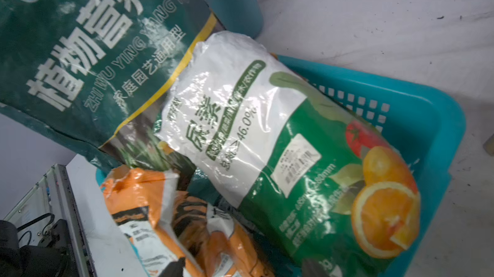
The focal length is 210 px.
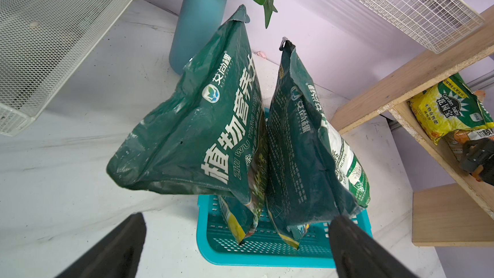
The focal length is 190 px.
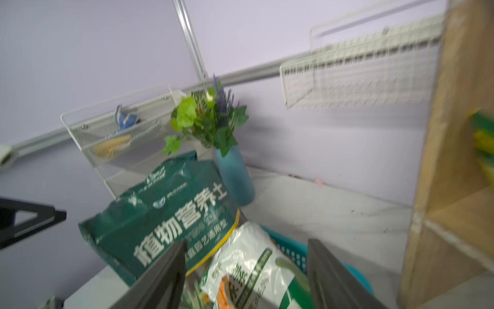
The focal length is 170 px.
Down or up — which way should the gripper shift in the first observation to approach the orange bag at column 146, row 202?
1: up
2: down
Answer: 1
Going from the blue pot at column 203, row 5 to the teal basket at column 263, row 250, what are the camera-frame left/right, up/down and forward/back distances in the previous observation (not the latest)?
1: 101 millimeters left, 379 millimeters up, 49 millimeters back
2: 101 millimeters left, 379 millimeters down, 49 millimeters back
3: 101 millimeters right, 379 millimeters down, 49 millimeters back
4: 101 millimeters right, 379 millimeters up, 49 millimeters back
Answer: 3
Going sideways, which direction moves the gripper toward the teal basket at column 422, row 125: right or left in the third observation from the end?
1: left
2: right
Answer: 2
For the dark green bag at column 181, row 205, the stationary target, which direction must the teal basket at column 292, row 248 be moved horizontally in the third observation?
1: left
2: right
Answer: 1
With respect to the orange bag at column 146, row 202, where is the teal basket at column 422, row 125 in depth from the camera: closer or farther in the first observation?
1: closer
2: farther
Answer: 2
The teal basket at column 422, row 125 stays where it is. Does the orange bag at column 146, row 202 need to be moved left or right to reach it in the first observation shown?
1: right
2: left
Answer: 1
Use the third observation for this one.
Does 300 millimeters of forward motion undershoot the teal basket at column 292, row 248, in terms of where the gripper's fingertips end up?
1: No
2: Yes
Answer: 1
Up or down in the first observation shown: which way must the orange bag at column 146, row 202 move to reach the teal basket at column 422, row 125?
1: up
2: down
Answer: 1
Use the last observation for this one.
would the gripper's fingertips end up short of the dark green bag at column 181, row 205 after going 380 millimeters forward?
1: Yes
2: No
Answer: 2
